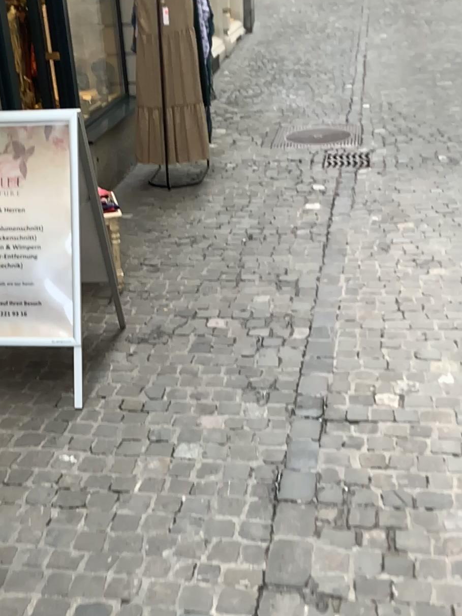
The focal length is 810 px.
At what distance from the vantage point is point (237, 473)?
2.73 meters

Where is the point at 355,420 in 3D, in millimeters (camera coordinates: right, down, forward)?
(463, 420, 3028)

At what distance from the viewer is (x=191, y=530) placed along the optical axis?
2.45 meters

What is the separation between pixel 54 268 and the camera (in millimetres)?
3170

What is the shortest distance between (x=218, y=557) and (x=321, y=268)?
241cm

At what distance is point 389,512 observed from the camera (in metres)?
2.50

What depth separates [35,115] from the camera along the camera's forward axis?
3217mm

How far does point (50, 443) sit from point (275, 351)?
112 cm

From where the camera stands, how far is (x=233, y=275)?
14.6ft

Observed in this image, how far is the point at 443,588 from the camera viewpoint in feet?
7.16

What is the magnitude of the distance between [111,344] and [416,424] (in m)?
1.46

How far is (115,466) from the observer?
9.17ft

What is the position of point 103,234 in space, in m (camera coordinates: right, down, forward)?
(-0.61, -0.35, 3.85)

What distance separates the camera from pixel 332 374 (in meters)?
3.37

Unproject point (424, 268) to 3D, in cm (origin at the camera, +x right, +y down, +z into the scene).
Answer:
(103, -21, 441)
